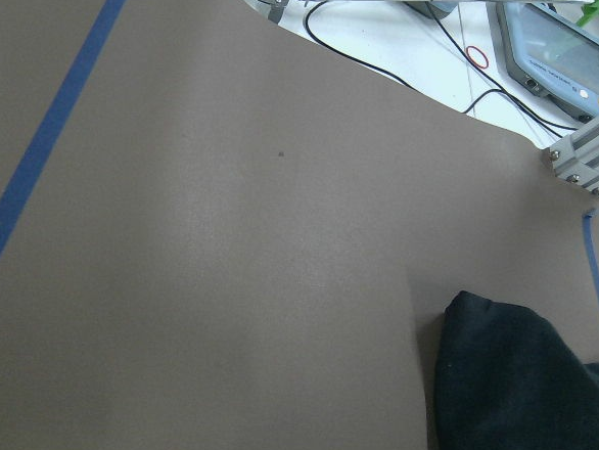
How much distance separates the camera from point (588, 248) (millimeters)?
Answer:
396 mm
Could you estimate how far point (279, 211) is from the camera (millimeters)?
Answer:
273 mm
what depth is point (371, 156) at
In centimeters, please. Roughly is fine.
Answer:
33 cm
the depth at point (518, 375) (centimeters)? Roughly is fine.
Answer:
29 cm
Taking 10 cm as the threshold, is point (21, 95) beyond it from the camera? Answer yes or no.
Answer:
yes
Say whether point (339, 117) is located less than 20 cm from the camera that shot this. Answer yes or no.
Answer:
no
